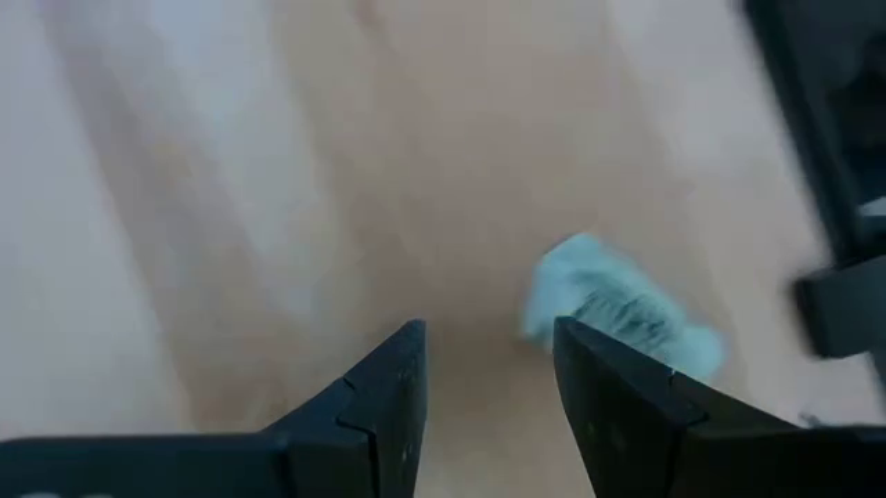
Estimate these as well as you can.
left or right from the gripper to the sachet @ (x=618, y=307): right
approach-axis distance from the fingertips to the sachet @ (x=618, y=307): 1.4 cm
